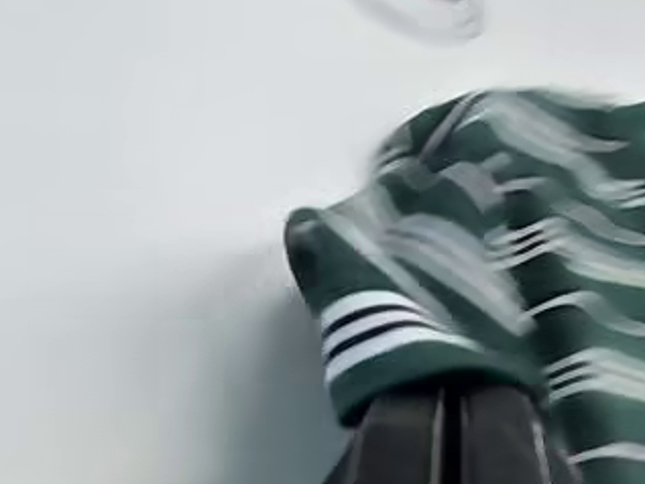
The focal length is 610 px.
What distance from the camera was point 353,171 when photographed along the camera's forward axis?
17.6 centimetres

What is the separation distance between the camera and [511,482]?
5.8 centimetres

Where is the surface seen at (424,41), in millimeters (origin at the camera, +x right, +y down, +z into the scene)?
(37, -71, 230)

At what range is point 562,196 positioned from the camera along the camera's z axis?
17.9 cm

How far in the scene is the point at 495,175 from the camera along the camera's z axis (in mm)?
175

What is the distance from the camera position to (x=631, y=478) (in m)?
0.123

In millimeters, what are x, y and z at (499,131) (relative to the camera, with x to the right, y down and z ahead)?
(55, -35, 193)

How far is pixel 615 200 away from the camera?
18.9 cm

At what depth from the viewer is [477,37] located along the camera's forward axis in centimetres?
24.5

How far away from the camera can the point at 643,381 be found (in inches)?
5.61

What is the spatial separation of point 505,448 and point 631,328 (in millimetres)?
111

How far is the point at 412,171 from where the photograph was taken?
0.172 meters

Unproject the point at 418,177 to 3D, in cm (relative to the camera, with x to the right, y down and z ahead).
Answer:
(2.6, -1.7, 16.8)
